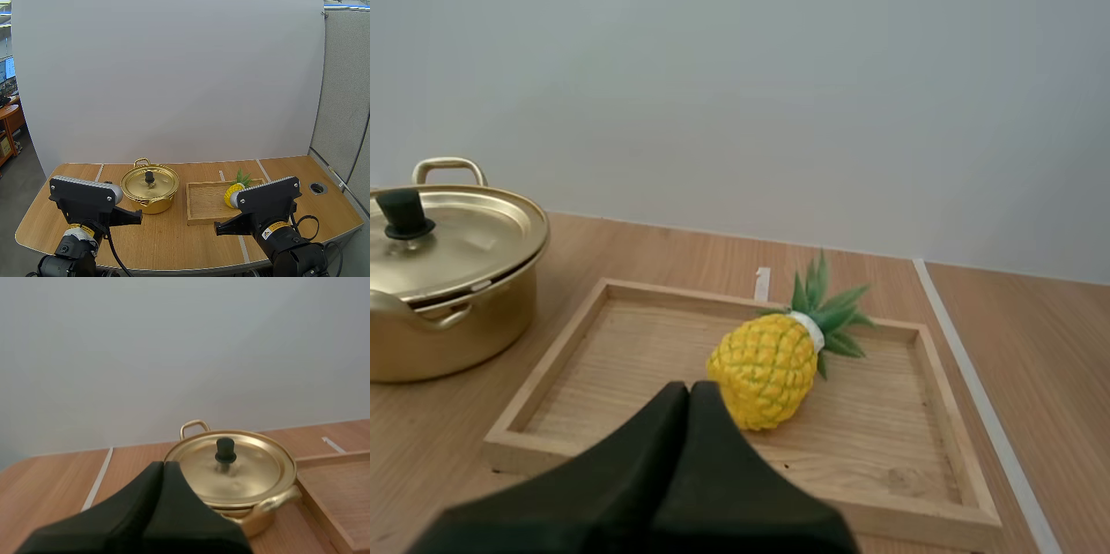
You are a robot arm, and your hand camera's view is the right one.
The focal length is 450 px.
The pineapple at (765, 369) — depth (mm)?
Somewhere near 238 mm.
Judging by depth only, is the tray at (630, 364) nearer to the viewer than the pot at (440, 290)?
no
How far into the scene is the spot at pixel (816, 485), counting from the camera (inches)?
8.9 in, roughly.
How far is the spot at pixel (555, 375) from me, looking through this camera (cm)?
Somewhere near 28.4 cm.
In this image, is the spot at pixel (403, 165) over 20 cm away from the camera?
yes
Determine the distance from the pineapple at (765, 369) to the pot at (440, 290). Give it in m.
roughly 0.182 m
